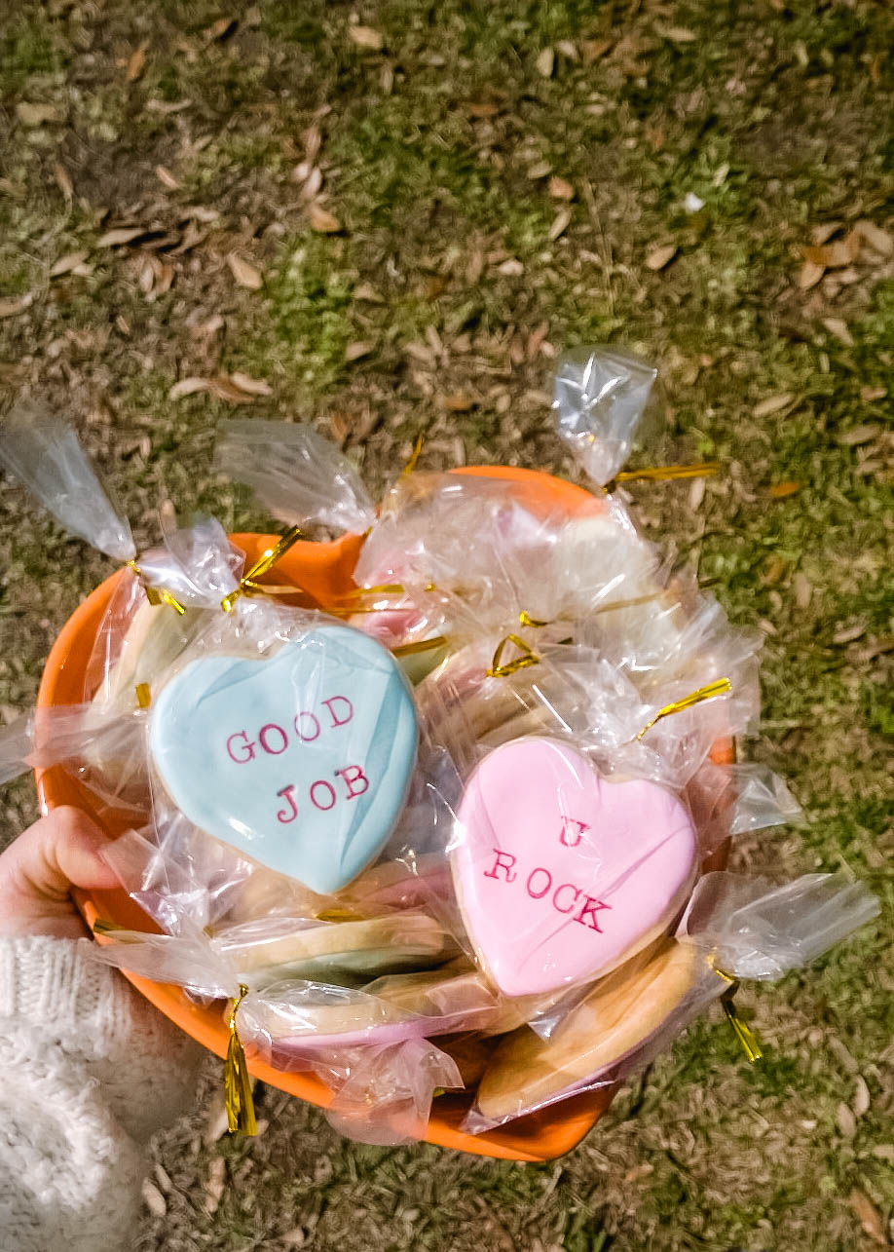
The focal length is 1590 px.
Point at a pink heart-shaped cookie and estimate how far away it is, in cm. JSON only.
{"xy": [565, 865], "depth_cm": 45.8}
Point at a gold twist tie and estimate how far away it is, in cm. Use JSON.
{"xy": [238, 1077], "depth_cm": 46.1}
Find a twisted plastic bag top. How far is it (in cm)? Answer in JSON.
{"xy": [294, 474], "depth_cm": 53.0}
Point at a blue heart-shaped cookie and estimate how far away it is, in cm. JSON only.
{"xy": [292, 751], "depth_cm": 45.3}
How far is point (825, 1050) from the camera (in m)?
0.676
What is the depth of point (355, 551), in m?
0.540
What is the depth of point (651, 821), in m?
0.461
